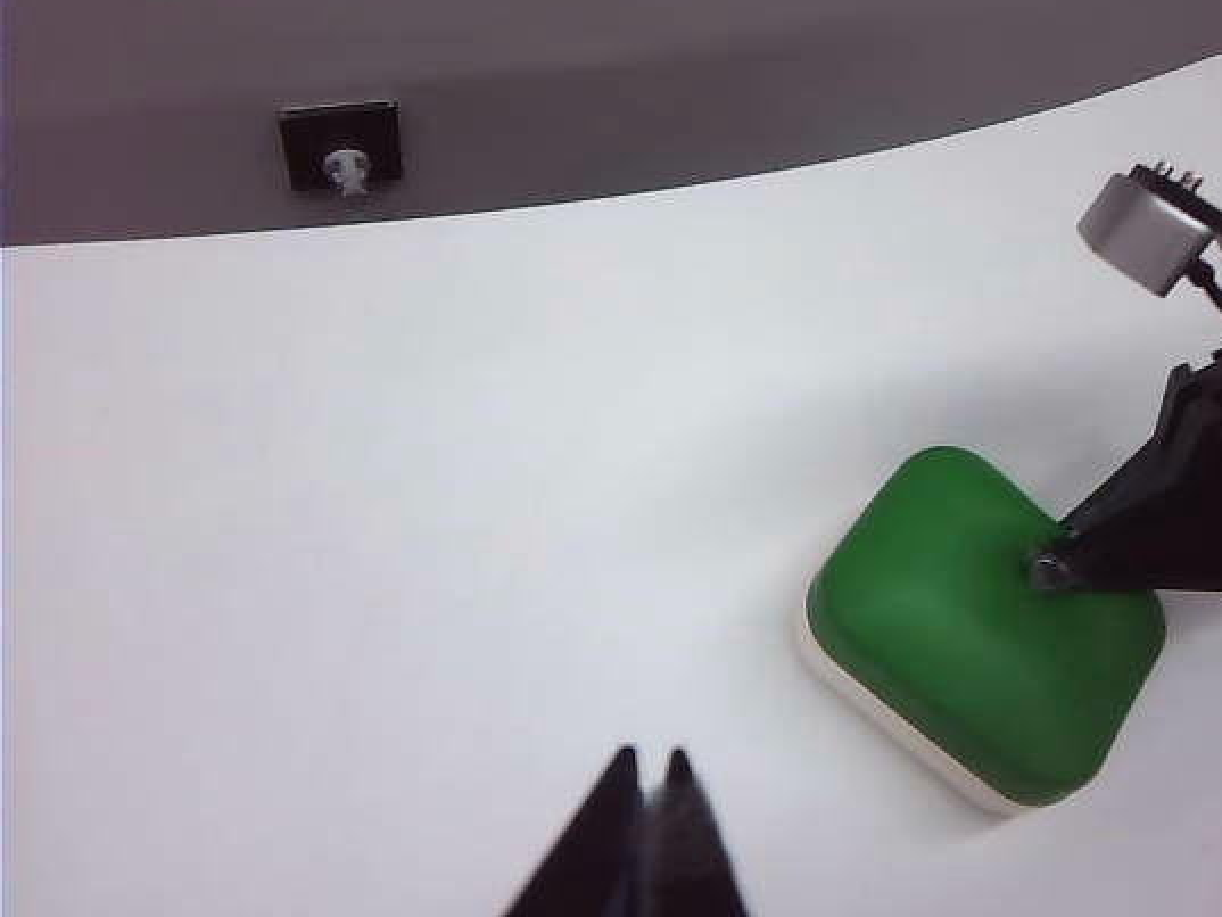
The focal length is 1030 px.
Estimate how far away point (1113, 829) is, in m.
0.350
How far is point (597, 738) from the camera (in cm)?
33.1
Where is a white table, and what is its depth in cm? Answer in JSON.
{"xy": [342, 508], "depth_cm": 35.6}
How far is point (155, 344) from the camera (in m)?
0.375
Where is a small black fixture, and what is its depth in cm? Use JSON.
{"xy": [342, 146], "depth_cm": 83.1}
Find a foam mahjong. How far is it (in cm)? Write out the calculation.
Pixel: (979, 624)
Opposite edges: (850, 529), (1113, 742)
Size in the image = √((1113 − 850)² + (742 − 529)²) = 338 px
Physical size ≈ 10.2 cm
Depth = focal length × physical size ÷ size in the image = 1030 × 10.2 ÷ 338 = 31.1 cm
